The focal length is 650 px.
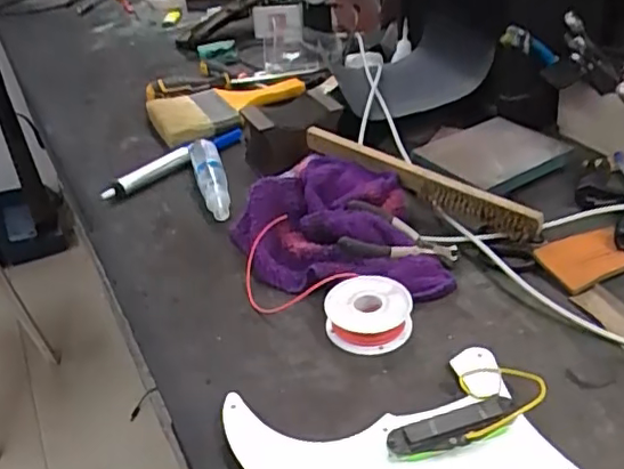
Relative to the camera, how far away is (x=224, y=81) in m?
0.864

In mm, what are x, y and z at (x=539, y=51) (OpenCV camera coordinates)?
(231, -186, 670)

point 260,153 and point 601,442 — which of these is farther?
point 260,153

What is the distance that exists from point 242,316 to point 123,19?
2.566ft

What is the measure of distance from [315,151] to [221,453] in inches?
13.12

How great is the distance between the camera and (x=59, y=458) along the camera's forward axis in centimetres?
141.4

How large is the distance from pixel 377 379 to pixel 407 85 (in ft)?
1.517

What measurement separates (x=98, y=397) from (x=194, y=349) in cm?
115.7

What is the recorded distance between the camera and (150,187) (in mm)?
680

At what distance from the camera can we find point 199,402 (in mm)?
436

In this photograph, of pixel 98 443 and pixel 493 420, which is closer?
pixel 493 420

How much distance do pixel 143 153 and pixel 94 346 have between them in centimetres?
96.3

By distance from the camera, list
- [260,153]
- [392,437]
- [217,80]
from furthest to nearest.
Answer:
[217,80]
[260,153]
[392,437]

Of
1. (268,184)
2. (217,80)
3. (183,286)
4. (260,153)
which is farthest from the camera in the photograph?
(217,80)

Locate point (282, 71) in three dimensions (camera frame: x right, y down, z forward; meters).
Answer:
(-0.042, -0.231, 0.926)

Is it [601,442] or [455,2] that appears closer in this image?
[601,442]

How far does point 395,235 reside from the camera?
1.751 ft

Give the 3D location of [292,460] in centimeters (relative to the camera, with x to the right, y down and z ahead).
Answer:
(-1.1, 13.0, 37.2)

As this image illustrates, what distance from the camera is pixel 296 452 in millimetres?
377

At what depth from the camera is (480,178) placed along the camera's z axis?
1.939ft

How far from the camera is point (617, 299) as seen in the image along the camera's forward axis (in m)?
0.485

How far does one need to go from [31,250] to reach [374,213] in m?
1.604

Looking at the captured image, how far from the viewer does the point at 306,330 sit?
48.0cm
